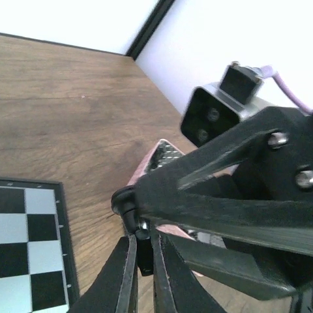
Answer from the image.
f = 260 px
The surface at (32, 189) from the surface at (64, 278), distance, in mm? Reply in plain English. Just about 105 mm.
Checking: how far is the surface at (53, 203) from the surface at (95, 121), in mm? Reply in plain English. Somewhere around 212 mm.
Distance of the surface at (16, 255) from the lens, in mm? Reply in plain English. It's about 232 mm away.
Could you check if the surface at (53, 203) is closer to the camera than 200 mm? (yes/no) No.
